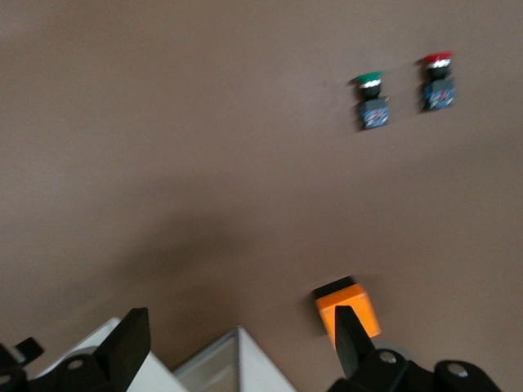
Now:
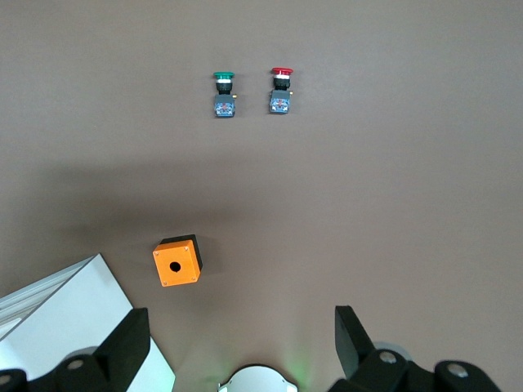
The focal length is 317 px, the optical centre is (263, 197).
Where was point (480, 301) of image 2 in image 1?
out of view
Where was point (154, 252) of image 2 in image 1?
[323, 310]
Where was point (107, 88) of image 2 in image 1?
[225, 123]
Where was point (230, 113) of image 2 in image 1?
[384, 121]
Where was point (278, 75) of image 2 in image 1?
[435, 63]
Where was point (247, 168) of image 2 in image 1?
[405, 182]
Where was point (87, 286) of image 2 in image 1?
[255, 373]
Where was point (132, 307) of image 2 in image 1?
[285, 380]
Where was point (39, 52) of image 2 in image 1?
[139, 98]
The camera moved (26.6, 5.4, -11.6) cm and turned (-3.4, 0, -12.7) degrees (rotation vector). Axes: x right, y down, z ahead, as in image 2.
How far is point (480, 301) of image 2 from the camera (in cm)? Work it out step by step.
Match in image 1: out of view, so can't triangulate
Depth: about 70.4 cm
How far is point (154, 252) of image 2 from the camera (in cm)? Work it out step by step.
Match in image 1: (323, 310)
Lens distortion: small
With the camera's turn undone = (323, 310) rotated by (3.4, 0, 12.7) degrees = (298, 299)
Parallax in x = 298 - 154 = 144 px
Pixels from centre = 298 - 263 = 35 px
Depth = (focal length * move right - pixels from centre * move ahead) / parallax = (317 * 26.6 - 35 * (-11.6)) / 144 = (8432.2 - (-406)) / 144 = 8838.2 / 144 = 61.4 cm
